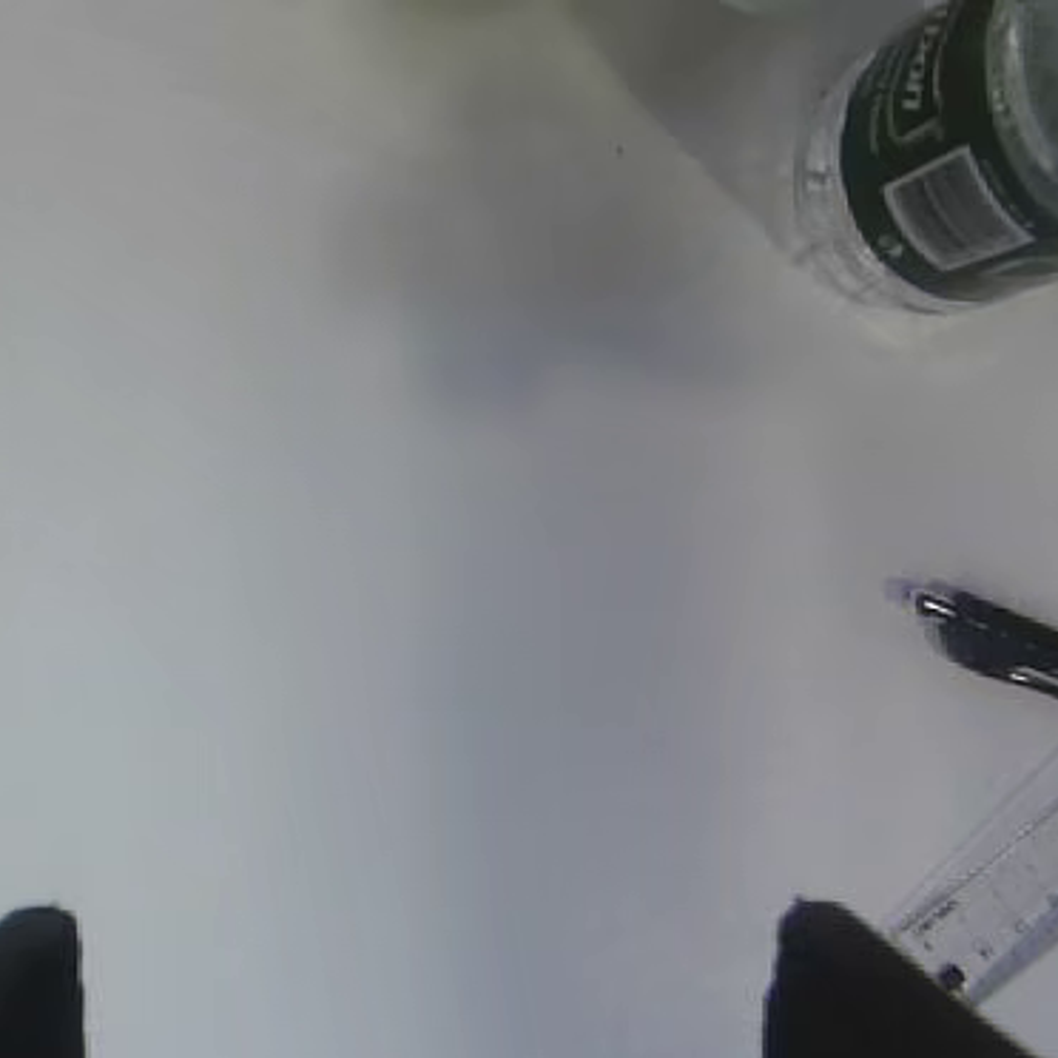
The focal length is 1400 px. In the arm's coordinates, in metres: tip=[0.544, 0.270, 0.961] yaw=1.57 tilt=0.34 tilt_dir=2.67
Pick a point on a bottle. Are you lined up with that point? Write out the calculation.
Bottle: pixel (1016, 143)
Where the gripper would land: (278, 726)
Gap right in the image ≈ 0.118 m
Gap up in the image ≈ 0.107 m
Image right, in the arm's axes = (cos(yaw), sin(yaw)) = (cos(1.57), sin(1.57)) = (0.001, 1.000)
Image up, in the arm's axes = (-sin(yaw), cos(yaw)) = (-1.000, 0.001)
Move = gap right × image right + gap up × image up = 0.118 × (0.001, 1.000) + 0.107 × (-1.000, 0.001) = (-0.107, 0.118) m
New position = tip + move = (0.544, 0.270) + (-0.107, 0.118) = (0.437, 0.388) m
Distance to move = √((-0.107)² + 0.118²) = 0.159 m
Lined up (within 0.02 m)? 0.159 ≥ 0.02, so no
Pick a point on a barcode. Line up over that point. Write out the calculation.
Barcode: pixel (948, 211)
Where the gripper would land: (278, 726)
Gap right in the image ≈ 0.121 m
Gap up in the image ≈ 0.102 m
Image right, in the arm's axes = (cos(yaw), sin(yaw)) = (cos(1.57), sin(1.57)) = (0.001, 1.000)
Image up, in the arm's axes = (-sin(yaw), cos(yaw)) = (-1.000, 0.001)
Move = gap right × image right + gap up × image up = 0.121 × (0.001, 1.000) + 0.102 × (-1.000, 0.001) = (-0.102, 0.121) m
New position = tip + move = (0.544, 0.270) + (-0.102, 0.121) = (0.442, 0.391) m
Distance to move = √((-0.102)² + 0.121²) = 0.158 m
Lined up already (within 0.02 m)? 0.158 ≥ 0.02, so no
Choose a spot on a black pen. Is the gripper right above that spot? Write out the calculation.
Black pen: pixel (985, 638)
Where the gripper would land: (278, 726)
Gap right in the image ≈ 0.163 m
Gap up in the image ≈ 0.019 m
Image right, in the arm's axes = (cos(yaw), sin(yaw)) = (cos(1.57), sin(1.57)) = (0.001, 1.000)
Image up, in the arm's axes = (-sin(yaw), cos(yaw)) = (-1.000, 0.001)
Move = gap right × image right + gap up × image up = 0.163 × (0.001, 1.000) + 0.019 × (-1.000, 0.001) = (-0.019, 0.163) m
New position = tip + move = (0.544, 0.270) + (-0.019, 0.163) = (0.525, 0.433) m
Distance to move = √((-0.019)² + 0.163²) = 0.164 m
Lined up (within 0.02 m)? 0.164 ≥ 0.02, so no
